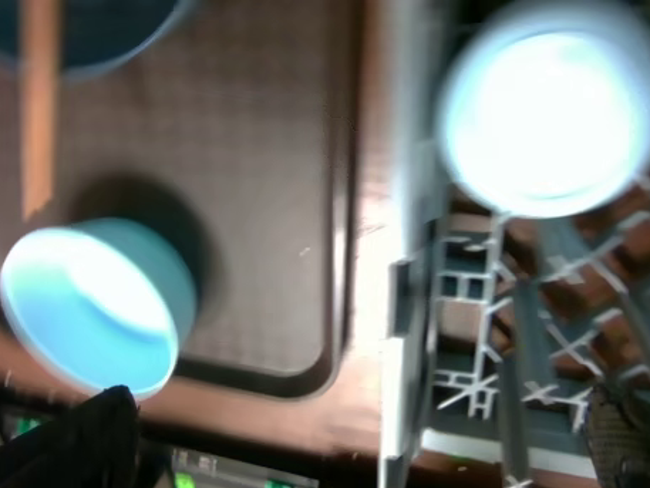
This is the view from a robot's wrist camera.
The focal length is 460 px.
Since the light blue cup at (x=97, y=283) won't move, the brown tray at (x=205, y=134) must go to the left in the image to meet it.
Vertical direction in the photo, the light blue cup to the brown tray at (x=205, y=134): up.
